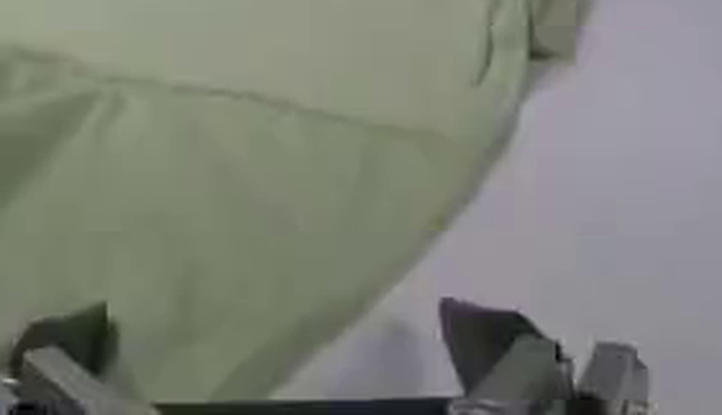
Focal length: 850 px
Question: How much distance separates the camera from point 654,103? Tell me briefly.
Answer: About 36.5 centimetres from the camera.

Question: depth from camera for point 288,188
Tell me briefly.
Answer: Roughly 28.4 centimetres.

Question: How much distance separates the camera from point 513,106? Tell me briefly.
Answer: Roughly 34.7 centimetres.

Question: Give the depth of point 710,83 relative to the camera. Tell me briefly.
Answer: Around 38.5 centimetres.

